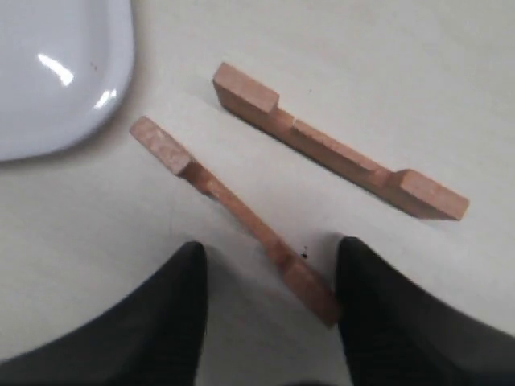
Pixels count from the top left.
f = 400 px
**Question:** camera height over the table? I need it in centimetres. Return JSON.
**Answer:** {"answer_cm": 13.0}

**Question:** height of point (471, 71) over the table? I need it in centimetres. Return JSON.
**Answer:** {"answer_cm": 0.0}

